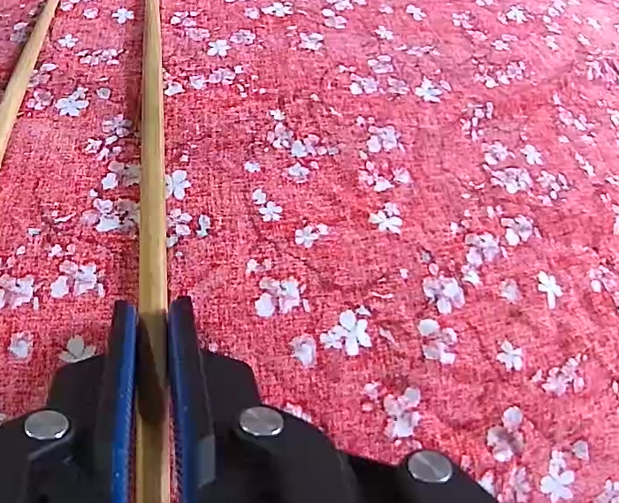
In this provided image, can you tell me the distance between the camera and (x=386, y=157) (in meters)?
0.18

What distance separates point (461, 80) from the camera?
210mm

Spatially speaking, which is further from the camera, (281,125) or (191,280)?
(281,125)

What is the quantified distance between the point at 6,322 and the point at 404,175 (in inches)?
4.93

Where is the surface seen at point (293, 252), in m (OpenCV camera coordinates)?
(-0.004, 0.000, 0.148)

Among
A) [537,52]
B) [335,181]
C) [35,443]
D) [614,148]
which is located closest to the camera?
[35,443]

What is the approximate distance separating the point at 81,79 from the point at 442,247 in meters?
0.13

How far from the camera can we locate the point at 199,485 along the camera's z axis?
0.07 m

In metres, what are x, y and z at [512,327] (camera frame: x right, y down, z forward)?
(0.058, 0.022, 0.147)

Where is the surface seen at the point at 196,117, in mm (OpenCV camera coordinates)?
(-36, -44, 172)

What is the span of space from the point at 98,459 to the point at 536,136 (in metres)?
0.19

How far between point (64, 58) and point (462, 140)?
0.492ft

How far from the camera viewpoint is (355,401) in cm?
12.8

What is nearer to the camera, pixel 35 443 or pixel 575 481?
pixel 35 443

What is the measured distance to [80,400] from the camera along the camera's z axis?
8.5 centimetres

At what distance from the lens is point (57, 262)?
133 mm

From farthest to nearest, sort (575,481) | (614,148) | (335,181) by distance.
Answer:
(614,148)
(335,181)
(575,481)

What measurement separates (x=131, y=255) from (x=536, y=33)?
229 mm

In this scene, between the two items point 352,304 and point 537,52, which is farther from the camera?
point 537,52

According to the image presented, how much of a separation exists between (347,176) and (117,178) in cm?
7.0

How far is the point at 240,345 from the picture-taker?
13.2 cm

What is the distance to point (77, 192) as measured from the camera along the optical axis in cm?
14.7

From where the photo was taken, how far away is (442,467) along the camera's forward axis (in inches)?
3.04
